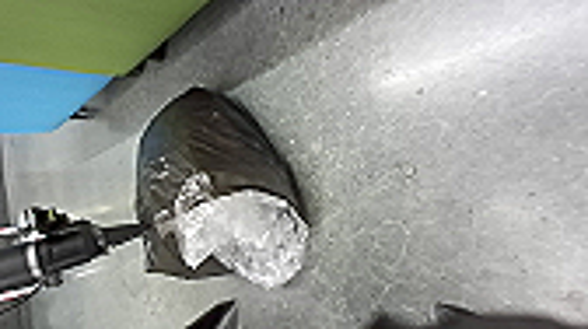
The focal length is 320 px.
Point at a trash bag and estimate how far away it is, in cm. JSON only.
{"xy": [218, 201], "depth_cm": 44.7}
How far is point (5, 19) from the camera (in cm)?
48.5
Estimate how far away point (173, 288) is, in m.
0.87
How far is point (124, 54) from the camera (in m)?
0.66
